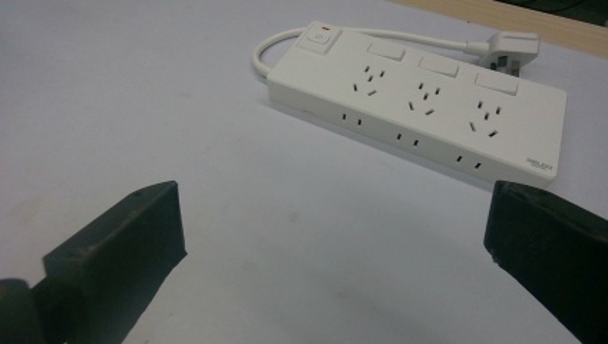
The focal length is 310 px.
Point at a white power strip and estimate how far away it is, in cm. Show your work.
Pixel: (475, 118)
Edge pixels: (277, 63), (559, 145)
Apparent span = sqrt((559 - 277)^2 + (145 - 63)^2) = 294 px
Real span ≈ 21.1 cm
Depth = focal length * real span / apparent span = 310 * 21.1 / 294 = 22.2 cm
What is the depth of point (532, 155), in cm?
20.1
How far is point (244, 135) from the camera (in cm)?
25.0
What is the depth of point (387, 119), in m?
0.223
